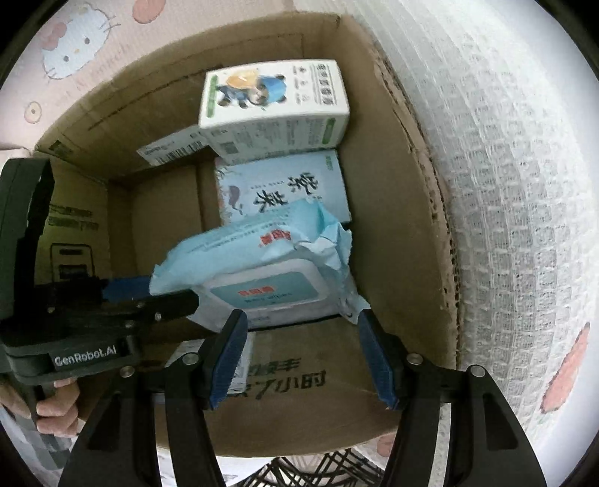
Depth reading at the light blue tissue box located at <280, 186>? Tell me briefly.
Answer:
19.4 cm.
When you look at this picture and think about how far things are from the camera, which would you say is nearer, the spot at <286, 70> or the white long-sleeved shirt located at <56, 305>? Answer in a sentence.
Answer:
I can't spot any white long-sleeved shirt.
